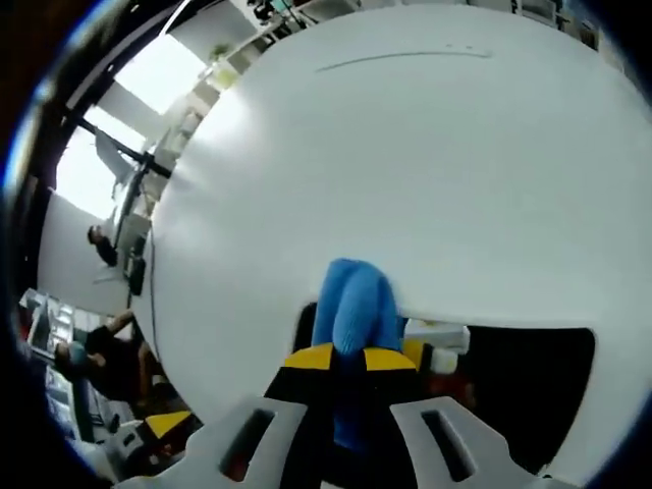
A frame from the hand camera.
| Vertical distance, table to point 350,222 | 0.0 in |
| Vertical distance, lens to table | 5.6 in |
